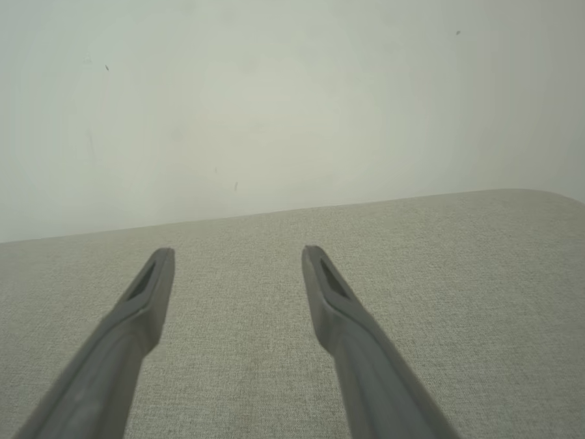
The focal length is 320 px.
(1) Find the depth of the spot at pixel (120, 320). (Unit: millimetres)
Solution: 72 millimetres, roughly.
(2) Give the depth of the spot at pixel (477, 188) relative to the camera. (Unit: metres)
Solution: It's about 0.62 metres away.
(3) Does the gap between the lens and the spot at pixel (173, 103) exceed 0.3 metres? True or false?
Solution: true
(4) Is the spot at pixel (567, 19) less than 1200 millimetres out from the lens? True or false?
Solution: true
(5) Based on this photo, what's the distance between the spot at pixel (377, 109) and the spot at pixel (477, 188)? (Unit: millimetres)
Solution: approx 236 millimetres
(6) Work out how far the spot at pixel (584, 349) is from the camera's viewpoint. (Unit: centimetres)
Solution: Approximately 22 centimetres.
